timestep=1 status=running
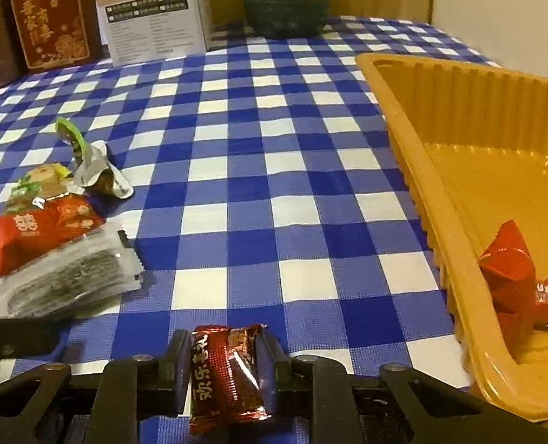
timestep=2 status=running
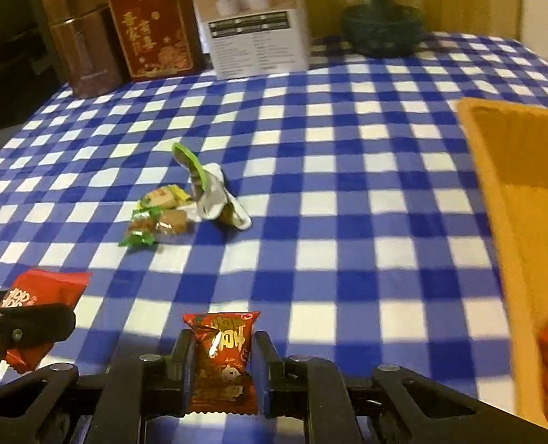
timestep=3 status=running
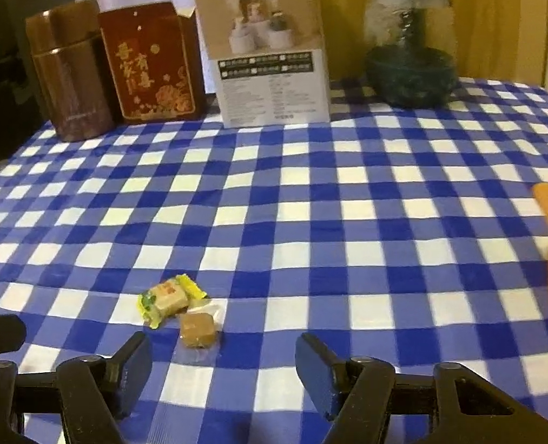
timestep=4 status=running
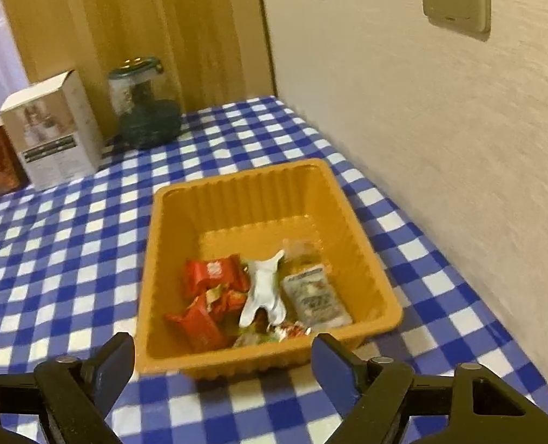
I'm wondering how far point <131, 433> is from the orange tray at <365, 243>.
27.1 centimeters
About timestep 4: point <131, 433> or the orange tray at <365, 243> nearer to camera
point <131, 433>
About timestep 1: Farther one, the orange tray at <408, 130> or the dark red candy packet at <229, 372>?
the orange tray
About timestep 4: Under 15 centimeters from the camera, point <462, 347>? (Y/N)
N
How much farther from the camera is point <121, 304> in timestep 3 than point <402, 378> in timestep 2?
18.8 centimeters
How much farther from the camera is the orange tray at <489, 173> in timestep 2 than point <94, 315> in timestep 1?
3.1 centimeters
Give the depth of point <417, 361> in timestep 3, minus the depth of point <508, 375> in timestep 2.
2.9 centimeters
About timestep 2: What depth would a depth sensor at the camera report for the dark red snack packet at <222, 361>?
12.7 centimeters
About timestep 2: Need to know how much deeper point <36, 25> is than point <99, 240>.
35.2 centimeters
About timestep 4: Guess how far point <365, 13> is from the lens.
43.8 centimeters
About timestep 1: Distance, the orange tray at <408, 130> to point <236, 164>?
13.7 centimeters
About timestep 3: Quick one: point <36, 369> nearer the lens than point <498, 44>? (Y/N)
Y
